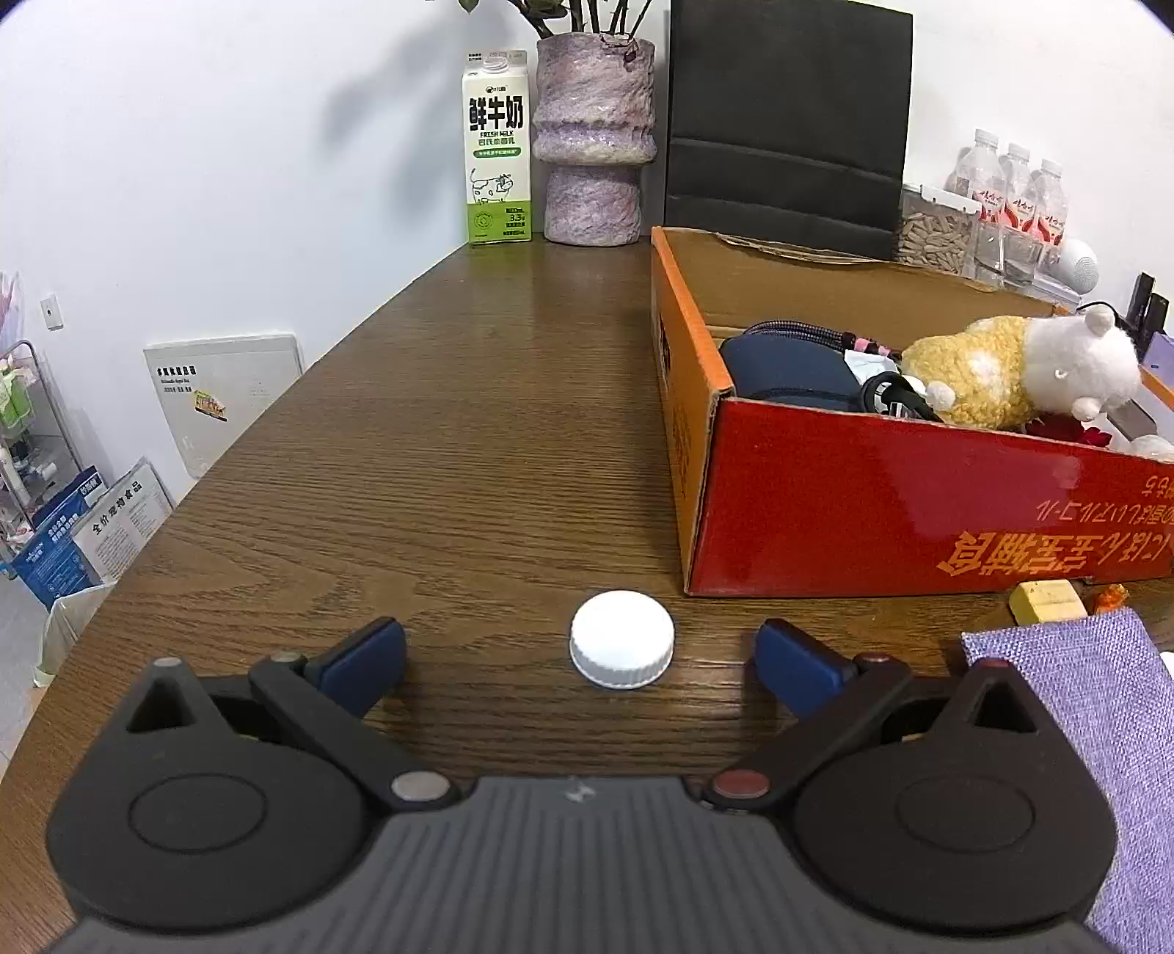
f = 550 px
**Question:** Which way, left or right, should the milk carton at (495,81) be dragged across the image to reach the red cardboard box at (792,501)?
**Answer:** right

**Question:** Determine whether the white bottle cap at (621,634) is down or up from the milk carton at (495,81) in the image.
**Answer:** down

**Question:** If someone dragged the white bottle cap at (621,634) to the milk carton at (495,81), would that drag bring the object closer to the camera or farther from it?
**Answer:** farther

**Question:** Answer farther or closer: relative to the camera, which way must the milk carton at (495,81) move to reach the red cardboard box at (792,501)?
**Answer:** closer

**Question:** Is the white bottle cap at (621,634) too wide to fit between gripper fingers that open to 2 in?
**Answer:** no

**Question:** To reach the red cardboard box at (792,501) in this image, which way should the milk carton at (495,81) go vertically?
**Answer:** down

